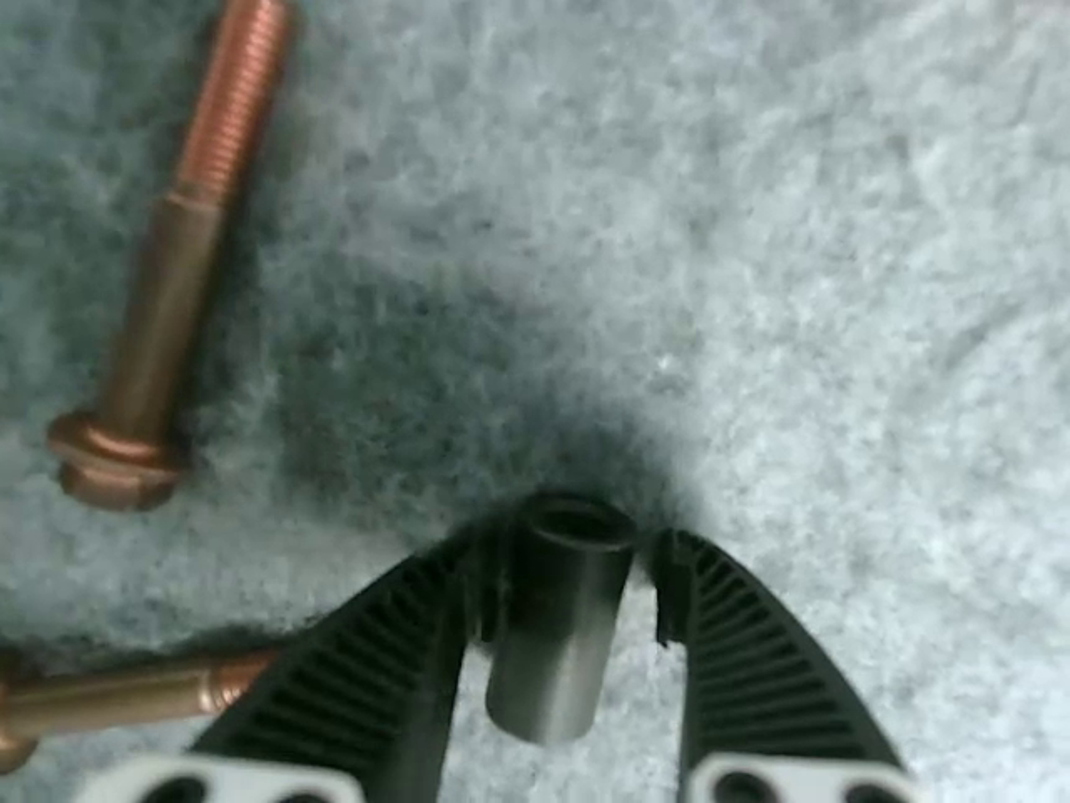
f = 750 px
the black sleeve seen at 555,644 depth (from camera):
11 centimeters
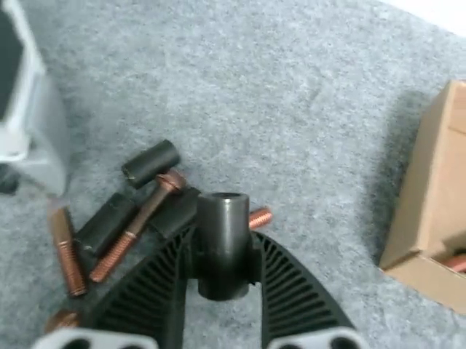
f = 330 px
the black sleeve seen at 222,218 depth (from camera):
11 centimeters
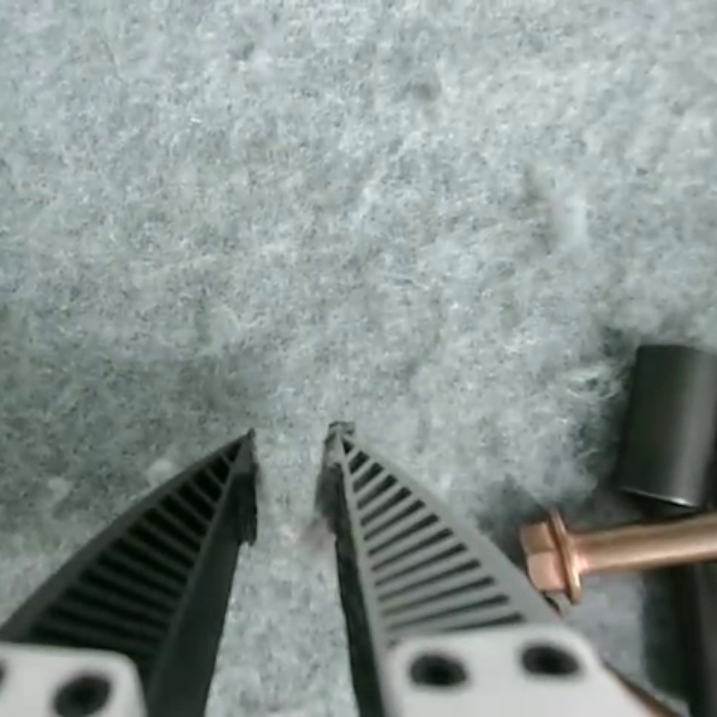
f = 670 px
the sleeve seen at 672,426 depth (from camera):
14 centimeters
